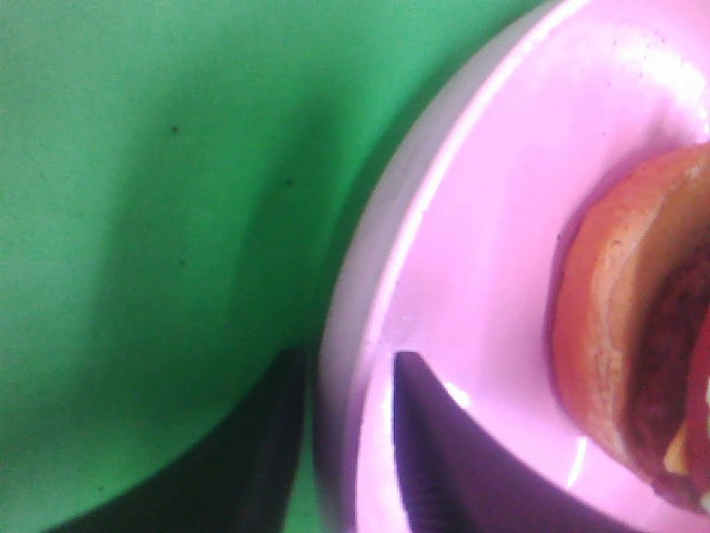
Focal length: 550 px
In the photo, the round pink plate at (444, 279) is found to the right of the gripper.
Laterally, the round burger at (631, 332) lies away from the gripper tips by 0.069 m right.
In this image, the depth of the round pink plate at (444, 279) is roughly 0.125 m.
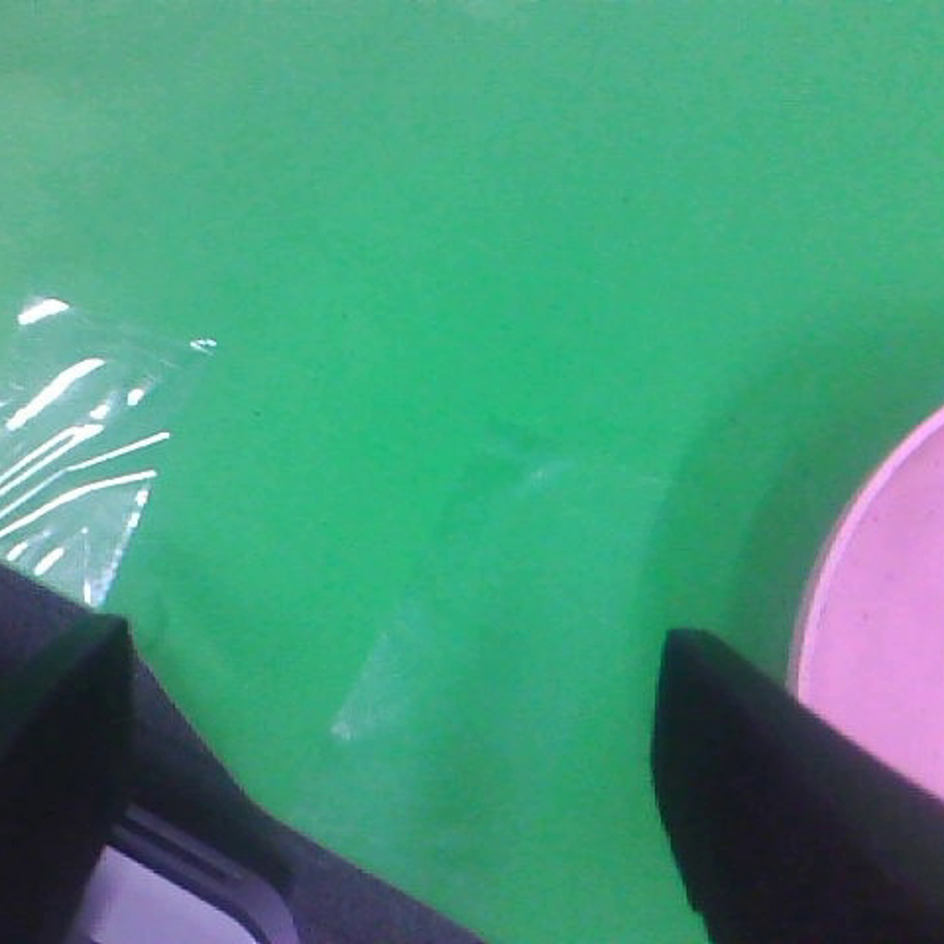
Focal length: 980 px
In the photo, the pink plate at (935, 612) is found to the right of the gripper.
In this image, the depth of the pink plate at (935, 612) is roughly 0.277 m.
